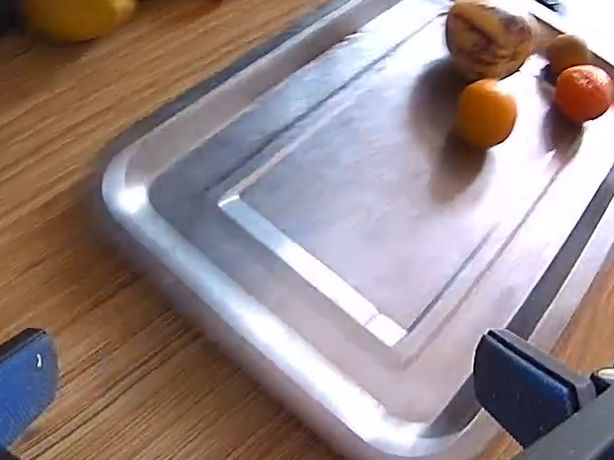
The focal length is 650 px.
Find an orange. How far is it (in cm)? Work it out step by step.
Pixel: (488, 113)
Opposite edges: (486, 79), (486, 148)
Size in pixels = 148 - 79 = 69 px
Real size ≈ 3.5 cm
Depth = focal length · real size / size in pixels = 650 · 3.5 / 69 = 33.0 cm
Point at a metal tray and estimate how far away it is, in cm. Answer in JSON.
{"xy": [306, 204], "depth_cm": 29.7}
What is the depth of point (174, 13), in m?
0.377
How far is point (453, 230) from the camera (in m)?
0.296
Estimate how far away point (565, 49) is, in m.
0.362
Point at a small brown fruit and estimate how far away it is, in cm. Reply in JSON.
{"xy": [488, 33], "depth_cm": 32.7}
